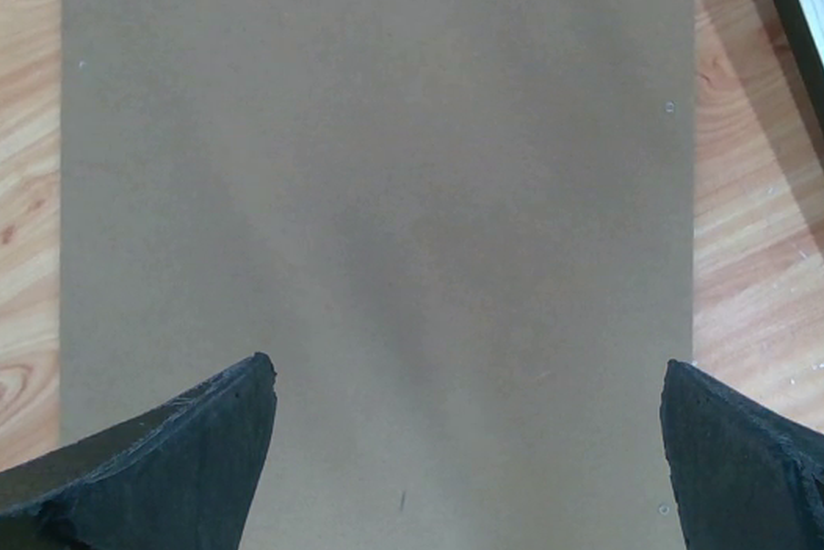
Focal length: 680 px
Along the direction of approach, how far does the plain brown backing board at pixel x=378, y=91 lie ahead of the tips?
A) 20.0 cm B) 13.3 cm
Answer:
A) 20.0 cm
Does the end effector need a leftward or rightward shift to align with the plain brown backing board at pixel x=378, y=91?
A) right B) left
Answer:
B) left
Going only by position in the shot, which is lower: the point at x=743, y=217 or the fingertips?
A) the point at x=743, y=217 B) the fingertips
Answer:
B) the fingertips
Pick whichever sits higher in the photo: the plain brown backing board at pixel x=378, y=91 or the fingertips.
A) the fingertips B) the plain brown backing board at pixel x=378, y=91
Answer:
B) the plain brown backing board at pixel x=378, y=91
